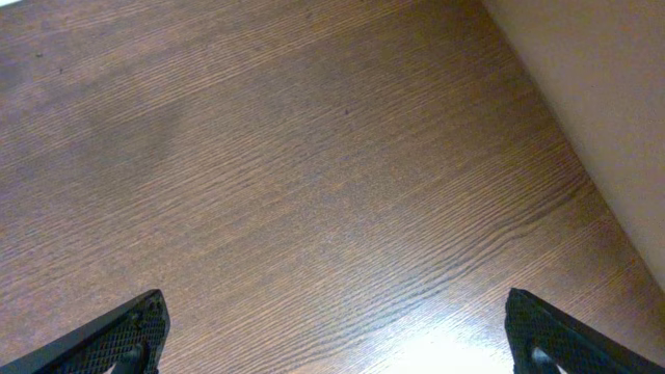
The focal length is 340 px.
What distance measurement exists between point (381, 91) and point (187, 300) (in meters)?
0.27

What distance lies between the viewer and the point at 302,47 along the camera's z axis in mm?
345

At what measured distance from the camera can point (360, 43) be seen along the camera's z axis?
355 millimetres

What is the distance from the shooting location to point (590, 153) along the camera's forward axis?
35.3cm

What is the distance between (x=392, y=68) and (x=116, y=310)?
0.34 metres

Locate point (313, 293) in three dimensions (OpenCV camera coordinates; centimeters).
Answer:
(-1.4, 9.5, 29.8)

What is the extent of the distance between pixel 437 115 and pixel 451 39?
0.309ft

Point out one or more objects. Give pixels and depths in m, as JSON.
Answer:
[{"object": "pale wall", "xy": [602, 84], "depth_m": 0.313}]

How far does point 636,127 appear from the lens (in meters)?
0.30

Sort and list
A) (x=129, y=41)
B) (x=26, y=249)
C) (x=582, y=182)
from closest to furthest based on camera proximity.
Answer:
(x=26, y=249) < (x=129, y=41) < (x=582, y=182)

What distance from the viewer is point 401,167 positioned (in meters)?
0.33

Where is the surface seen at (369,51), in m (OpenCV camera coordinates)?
(0.042, -0.142, 0.355)

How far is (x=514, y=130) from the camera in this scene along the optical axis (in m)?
0.36

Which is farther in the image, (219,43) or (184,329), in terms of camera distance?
(219,43)

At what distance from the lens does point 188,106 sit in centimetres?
31.7

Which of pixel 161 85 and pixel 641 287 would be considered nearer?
pixel 161 85

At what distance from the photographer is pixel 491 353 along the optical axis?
0.31 metres

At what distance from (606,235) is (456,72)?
9.13 inches
